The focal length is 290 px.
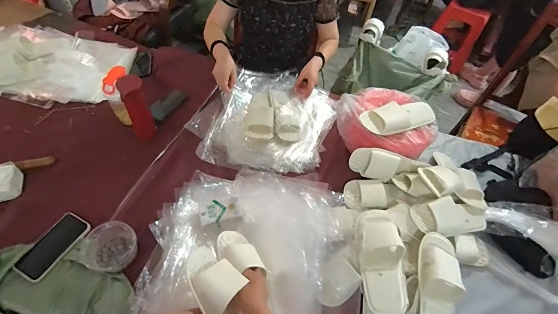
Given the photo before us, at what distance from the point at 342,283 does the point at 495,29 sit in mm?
2176

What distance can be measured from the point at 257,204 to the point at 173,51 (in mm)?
706

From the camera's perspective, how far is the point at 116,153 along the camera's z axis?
0.869 meters

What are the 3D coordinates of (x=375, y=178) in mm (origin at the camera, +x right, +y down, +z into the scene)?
(301, 67, 903)

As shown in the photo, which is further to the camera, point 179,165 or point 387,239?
point 179,165

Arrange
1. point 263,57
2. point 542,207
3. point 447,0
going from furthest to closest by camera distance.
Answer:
1. point 447,0
2. point 263,57
3. point 542,207

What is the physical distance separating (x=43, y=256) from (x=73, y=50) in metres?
0.777

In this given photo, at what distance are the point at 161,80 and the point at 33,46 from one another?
1.563ft

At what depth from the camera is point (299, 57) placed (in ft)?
4.002

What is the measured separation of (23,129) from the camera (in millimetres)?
858

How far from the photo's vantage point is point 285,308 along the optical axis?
2.125 ft

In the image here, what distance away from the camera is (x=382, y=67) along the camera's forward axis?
4.538 ft

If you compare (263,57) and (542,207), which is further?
(263,57)

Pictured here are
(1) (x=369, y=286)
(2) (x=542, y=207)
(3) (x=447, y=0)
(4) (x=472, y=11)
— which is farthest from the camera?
(3) (x=447, y=0)

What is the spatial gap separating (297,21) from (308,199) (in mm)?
703

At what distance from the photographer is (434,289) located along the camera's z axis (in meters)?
0.677

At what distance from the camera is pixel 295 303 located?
0.646 m

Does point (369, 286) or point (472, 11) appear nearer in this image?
point (369, 286)

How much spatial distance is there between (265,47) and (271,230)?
30.44 inches

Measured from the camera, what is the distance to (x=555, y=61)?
1.217m

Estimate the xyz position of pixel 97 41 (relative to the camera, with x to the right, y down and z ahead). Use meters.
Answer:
(-0.696, -0.444, 1.107)

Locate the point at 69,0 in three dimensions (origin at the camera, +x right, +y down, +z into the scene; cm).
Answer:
(-120.6, -89.7, 165.9)

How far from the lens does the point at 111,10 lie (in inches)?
60.71
